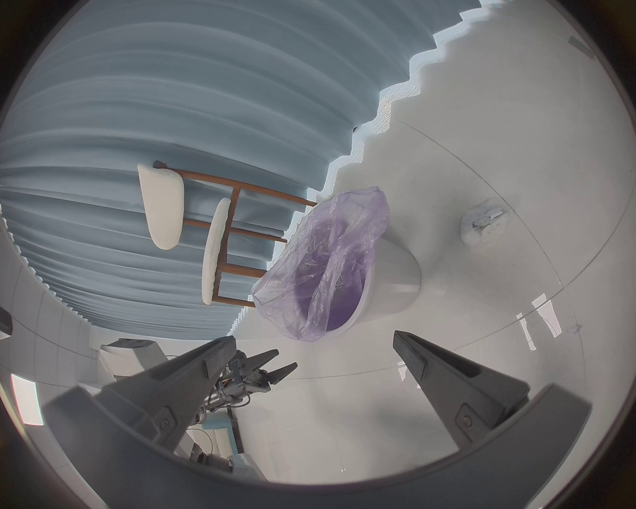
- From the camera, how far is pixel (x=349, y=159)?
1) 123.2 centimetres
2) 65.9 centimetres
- 2
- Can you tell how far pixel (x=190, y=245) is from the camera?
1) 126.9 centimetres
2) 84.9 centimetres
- 2
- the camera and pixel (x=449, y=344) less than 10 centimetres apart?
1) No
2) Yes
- 1
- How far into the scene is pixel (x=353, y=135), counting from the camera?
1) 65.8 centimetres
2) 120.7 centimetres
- 1
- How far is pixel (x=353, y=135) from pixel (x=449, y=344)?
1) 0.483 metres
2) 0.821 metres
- 2
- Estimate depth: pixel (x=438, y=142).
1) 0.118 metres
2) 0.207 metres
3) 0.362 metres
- 3
